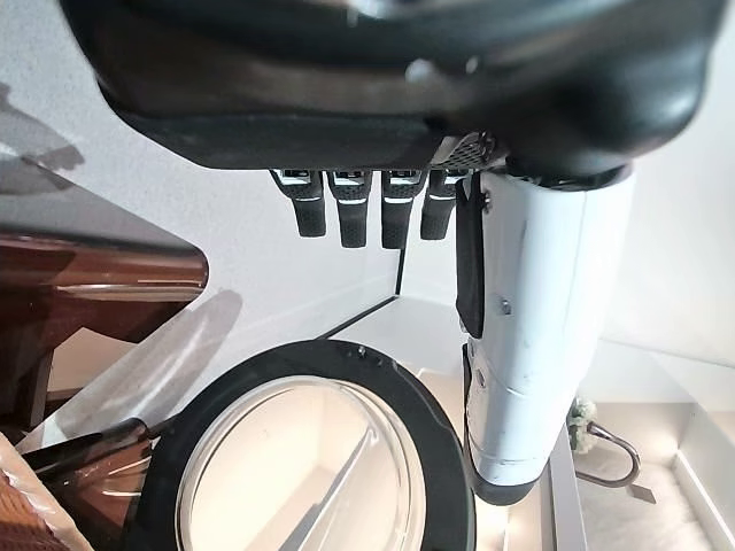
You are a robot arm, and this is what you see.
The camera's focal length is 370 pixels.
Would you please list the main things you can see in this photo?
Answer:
Robot hand, round black-rimmed window, glossy brown object, curved metal handle, pale flowers, white walls.
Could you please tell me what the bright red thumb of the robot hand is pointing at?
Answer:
The robot hand's thumb isn't red; it is white with a dark tip.
What's the depth of the point at [304, 471] in this frame? [inches] Use a full sentence.
Answer:
The point at [304, 471] has a depth from the camera of 21.3 inches.
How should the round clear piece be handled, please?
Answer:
Please touch it gently and hold it by its dark rim, to avoid scratching or smudging the clear part.
How far are the point at [304, 471] and the spot at [340, 300] from each other? [inches] Use a full sentence.
Answer:
From the point at [304, 471] to the spot at [340, 300] it is 33.0 inches.
Is the distance from the camera to the spot at [691, 216] greater than the distance to the spot at [260, 202]? Yes or no?
Answer:
yes
